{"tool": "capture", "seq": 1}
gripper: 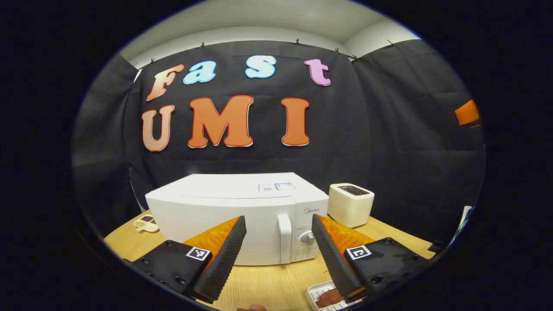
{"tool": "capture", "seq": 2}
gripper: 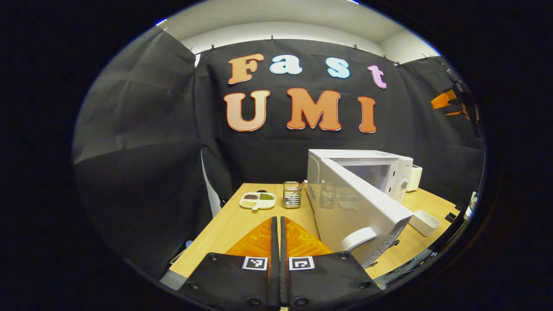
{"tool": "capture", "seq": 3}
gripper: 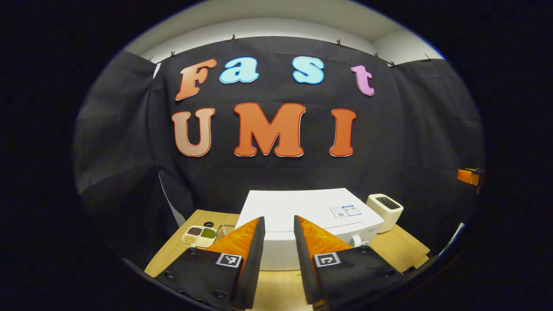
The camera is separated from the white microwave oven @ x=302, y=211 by 0.383 m.
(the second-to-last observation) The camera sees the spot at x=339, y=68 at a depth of 0.758 m.
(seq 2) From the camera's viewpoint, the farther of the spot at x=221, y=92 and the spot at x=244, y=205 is the spot at x=221, y=92.
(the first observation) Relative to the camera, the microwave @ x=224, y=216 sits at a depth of 0.225 m.
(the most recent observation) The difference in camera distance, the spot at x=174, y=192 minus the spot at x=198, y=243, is 0.397 m.
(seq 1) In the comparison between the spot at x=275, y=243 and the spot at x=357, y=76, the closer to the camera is the spot at x=275, y=243.
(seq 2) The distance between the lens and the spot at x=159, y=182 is 0.532 m.
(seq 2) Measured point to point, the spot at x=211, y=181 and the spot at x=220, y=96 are 0.759 m apart.
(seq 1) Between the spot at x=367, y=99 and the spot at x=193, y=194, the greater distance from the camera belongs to the spot at x=367, y=99.
